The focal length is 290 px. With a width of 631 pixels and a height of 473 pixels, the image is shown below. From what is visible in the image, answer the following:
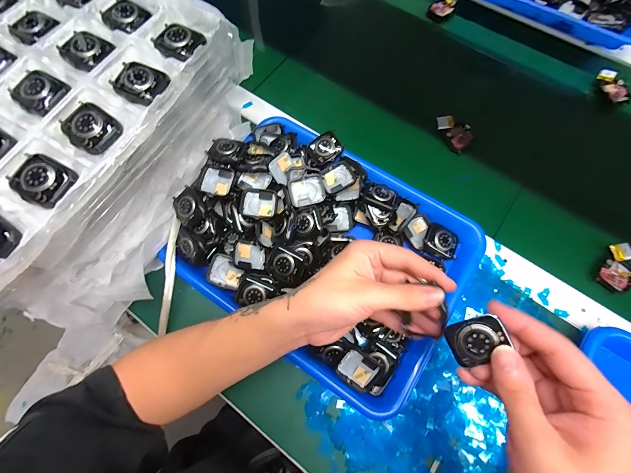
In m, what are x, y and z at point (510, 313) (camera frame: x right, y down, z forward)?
(0.135, 0.053, 0.201)

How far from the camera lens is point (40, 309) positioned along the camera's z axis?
0.295m

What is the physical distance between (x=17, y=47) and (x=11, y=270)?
214 mm

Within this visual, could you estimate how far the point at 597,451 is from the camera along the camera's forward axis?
6.25 inches

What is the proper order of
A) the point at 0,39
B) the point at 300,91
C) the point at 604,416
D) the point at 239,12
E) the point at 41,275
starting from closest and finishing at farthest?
the point at 604,416 < the point at 41,275 < the point at 0,39 < the point at 300,91 < the point at 239,12

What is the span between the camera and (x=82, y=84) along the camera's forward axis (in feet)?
0.837

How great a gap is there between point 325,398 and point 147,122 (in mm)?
328

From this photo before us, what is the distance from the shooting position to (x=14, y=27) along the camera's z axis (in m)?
0.280

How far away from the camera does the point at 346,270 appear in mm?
240

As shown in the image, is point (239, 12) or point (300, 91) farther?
point (239, 12)

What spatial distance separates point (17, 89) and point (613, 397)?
49.2 centimetres

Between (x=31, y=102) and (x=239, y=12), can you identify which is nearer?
(x=31, y=102)

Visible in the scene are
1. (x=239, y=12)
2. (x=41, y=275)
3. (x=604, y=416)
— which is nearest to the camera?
(x=604, y=416)

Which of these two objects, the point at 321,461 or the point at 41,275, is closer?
the point at 41,275

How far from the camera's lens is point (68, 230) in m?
0.242

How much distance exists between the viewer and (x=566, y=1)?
45.1 centimetres

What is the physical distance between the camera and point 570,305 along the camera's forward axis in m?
0.344

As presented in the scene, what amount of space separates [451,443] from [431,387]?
0.055m

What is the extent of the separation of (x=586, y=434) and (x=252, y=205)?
1.084 ft

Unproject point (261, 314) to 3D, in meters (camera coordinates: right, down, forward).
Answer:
(-0.046, 0.067, 0.249)

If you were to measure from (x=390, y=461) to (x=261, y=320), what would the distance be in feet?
0.693

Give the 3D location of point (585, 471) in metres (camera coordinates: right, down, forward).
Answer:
(0.147, 0.128, 0.158)

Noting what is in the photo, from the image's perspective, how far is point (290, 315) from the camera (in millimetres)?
237
